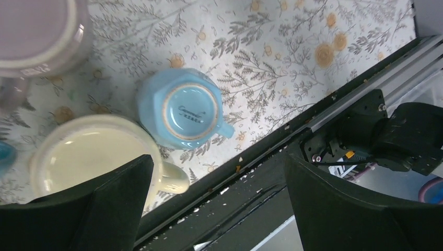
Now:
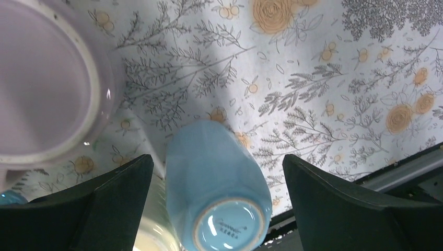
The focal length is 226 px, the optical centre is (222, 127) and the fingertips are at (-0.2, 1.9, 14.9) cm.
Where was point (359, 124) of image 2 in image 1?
[294, 61]
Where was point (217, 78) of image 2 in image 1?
[170, 29]
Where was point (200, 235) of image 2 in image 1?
[169, 118]
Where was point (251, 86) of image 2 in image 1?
[200, 34]
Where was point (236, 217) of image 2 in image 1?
[195, 104]
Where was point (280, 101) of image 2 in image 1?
[226, 45]
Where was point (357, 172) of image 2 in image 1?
[303, 104]
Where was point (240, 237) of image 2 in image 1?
[202, 121]
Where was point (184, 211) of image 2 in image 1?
[153, 99]
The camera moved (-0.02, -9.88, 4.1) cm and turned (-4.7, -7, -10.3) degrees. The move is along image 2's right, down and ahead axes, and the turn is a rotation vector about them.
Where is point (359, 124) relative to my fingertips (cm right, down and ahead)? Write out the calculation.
Match in image 1: (294, 61)
Lens distortion: small
Without the rotation = (294, 61) rotated by (4.7, 7, 10.3) degrees = (342, 54)
Parallax in y = 54 − 124 = -70 px
Pixels from centre = 54 − 127 = -73 px
Depth = (focal length × move down − pixels from centre × move ahead) ÷ parallax = (226 × (-9.88) − (-73) × 4.1) ÷ (-70) = (-2232.88 − (-299.3)) ÷ (-70) = -1933.58 ÷ (-70) = 27.6 cm
Right of the camera ≈ 17.0 cm
Down from the camera ≈ -0.5 cm
From the fingertips = (right, down, depth) − fingertips = (17.0, -0.5, 27.6) − (-0.2, 1.9, 14.9) = (17.2, -2.4, 12.7) cm
If I closed now, would that point be between the fingertips? no
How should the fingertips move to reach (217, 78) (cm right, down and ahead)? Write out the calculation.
Match in image 1: (170, 29)
Lens distortion: small
Without the rotation = (170, 29) rotated by (4.7, 7, 10.3) degrees = (217, 2)
Parallax in y = 2 − 78 = -76 px
Pixels from centre = 2 − 127 = -125 px
Depth = (focal length × move down − pixels from centre × move ahead) ÷ parallax = (226 × (-9.88) − (-125) × 4.1) ÷ (-76) = (-2232.88 − (-512.5)) ÷ (-76) = -1720.38 ÷ (-76) = 22.6 cm
Right of the camera = (x − centre x) × depth ÷ focal length = (217 − 222) × 22.6 ÷ 226 = -0.5 cm
Down from the camera = (y − centre y) × depth ÷ focal length = (78 − 127) × 22.6 ÷ 226 = -4.9 cm
From the fingertips = (right, down, depth) − fingertips = (-0.5, -4.9, 22.6) − (-0.2, 1.9, 14.9) = (-0.3, -6.8, 7.7) cm
If I closed now, would that point be between the fingertips? no
